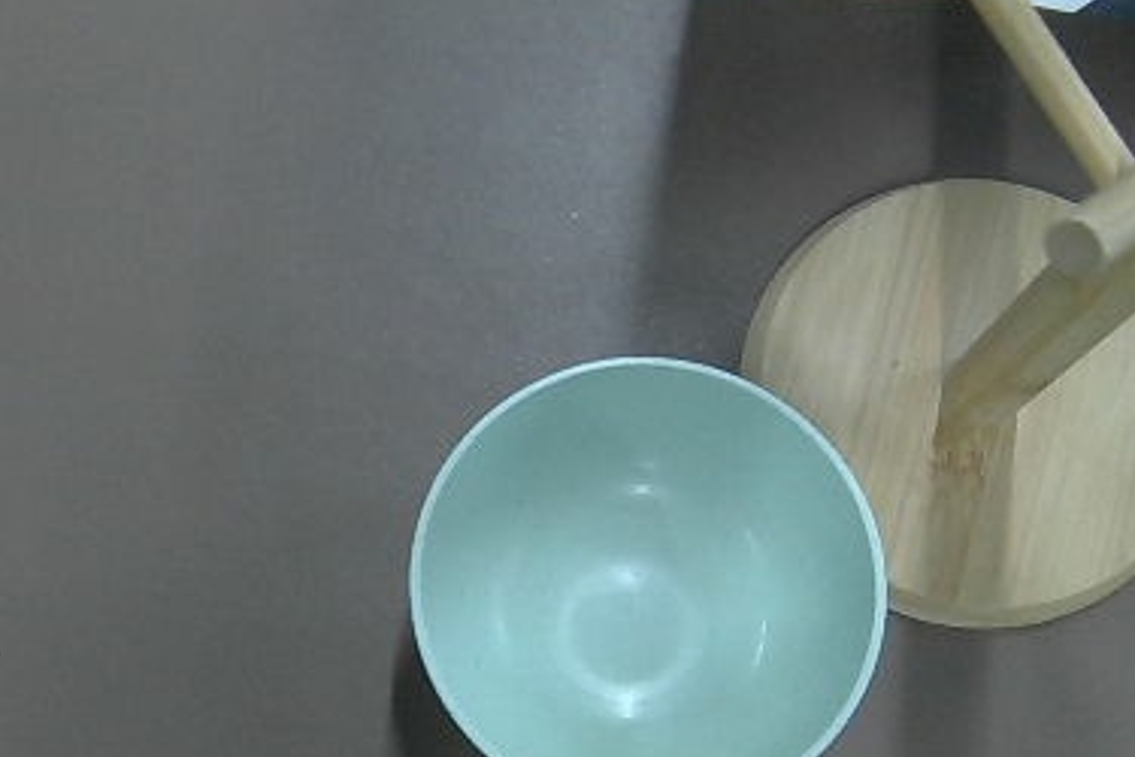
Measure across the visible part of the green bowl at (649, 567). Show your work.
True size ≈ 13.4 cm
Edge pixels: (413, 588), (885, 588)
Size in pixels = 885 − 413 = 472 px
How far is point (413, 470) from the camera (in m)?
0.466
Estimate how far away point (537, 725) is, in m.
0.421
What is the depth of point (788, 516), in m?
0.421
